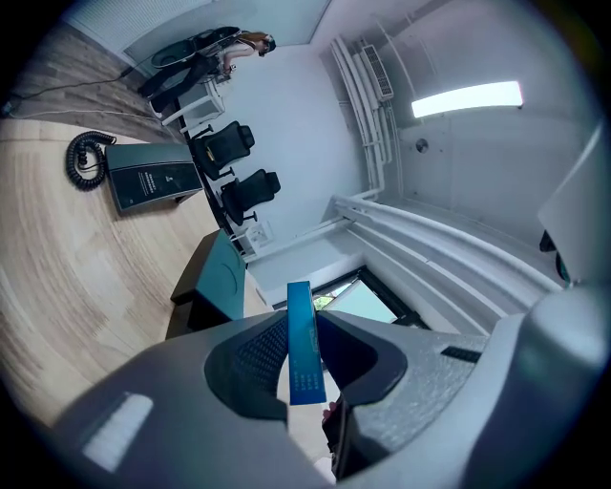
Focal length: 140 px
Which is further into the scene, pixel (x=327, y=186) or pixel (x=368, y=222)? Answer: Pixel (x=327, y=186).
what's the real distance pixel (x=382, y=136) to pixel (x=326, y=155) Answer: 1.0 m.
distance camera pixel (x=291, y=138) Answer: 2.0 m.
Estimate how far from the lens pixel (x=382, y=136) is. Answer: 1.9 m.
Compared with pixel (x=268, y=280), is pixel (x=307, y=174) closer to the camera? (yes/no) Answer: No.
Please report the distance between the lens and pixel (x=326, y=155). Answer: 2.3 m.
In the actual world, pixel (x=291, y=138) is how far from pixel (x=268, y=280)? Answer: 2.2 m.
